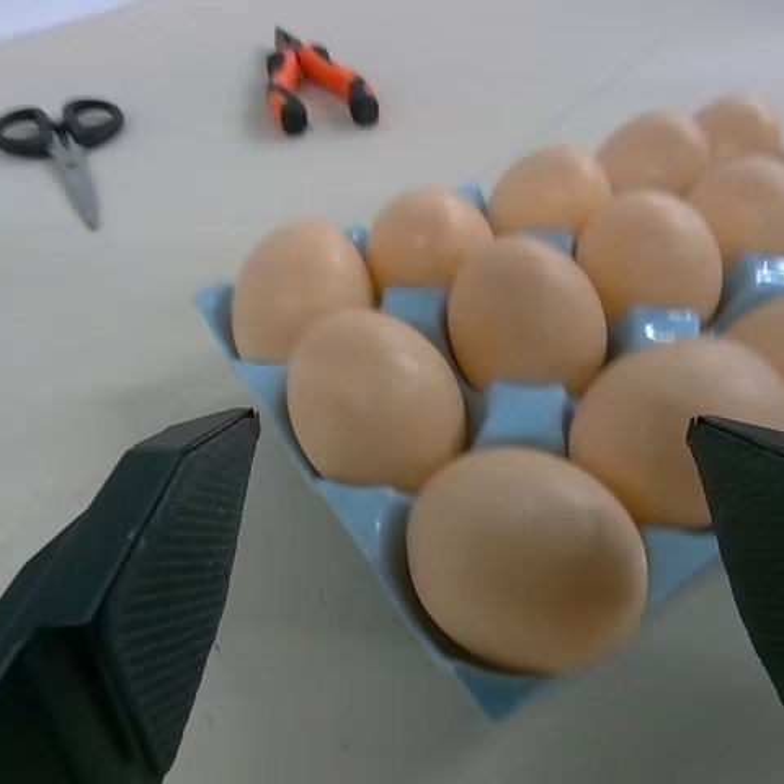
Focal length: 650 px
1. Width across the end egg at pixel (528, 556), please. Tell me briefly.
0.043 m wide.
